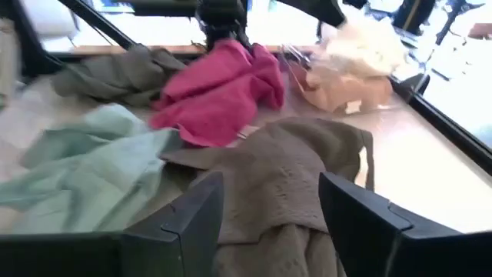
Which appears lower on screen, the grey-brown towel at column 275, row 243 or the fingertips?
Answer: the grey-brown towel at column 275, row 243
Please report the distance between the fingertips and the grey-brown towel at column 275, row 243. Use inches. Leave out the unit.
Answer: 4.5
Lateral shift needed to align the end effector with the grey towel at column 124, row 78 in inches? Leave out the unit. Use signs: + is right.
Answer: -8.4
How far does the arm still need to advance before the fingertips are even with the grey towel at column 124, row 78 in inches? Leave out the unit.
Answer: 12.1
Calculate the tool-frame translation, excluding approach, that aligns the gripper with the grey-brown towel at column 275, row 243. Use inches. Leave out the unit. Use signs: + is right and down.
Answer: (0.4, 3.7)
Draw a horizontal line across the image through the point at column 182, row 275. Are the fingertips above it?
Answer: yes
